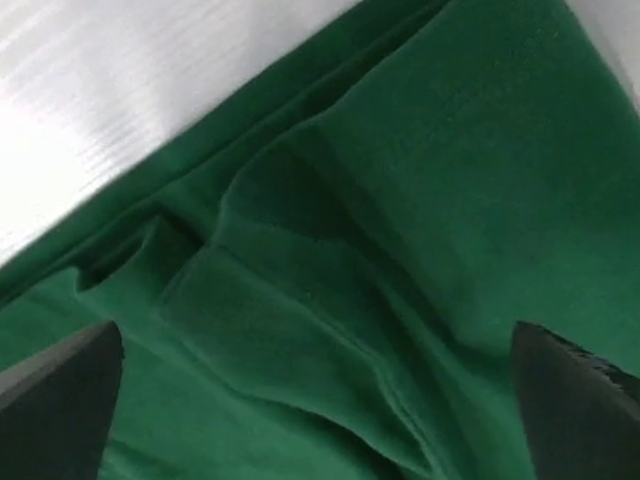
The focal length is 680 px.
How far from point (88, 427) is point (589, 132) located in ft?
0.411

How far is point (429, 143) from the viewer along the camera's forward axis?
0.161m

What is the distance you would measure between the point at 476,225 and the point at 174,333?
3.30 inches

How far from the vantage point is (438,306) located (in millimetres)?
185

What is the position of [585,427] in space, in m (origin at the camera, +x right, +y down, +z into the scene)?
(0.042, 0.030, 0.106)

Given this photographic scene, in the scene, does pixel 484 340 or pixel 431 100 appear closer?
pixel 431 100

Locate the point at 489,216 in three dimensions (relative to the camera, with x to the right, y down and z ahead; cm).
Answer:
(4.2, -0.6, 16.9)

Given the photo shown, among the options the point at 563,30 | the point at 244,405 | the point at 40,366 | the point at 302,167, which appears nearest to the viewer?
the point at 40,366

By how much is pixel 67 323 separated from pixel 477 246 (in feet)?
0.405

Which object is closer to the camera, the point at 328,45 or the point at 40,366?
the point at 40,366

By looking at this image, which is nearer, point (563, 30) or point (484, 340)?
point (563, 30)

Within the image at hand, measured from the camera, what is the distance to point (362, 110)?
15.6 centimetres

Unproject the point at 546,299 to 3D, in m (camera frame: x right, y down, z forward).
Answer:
(0.060, 0.016, 0.178)

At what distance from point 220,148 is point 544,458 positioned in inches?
4.11

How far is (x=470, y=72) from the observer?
0.149 meters

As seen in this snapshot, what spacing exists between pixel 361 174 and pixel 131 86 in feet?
0.199

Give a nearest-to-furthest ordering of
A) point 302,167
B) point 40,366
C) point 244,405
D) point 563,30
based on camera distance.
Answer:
point 40,366, point 563,30, point 302,167, point 244,405

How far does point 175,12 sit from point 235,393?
0.378 ft

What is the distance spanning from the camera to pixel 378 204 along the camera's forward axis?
17.2 cm

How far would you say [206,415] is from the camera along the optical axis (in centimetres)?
22.5

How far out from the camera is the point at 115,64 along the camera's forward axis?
0.161m

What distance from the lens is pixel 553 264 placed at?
0.567 ft

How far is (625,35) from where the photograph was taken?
14.2cm
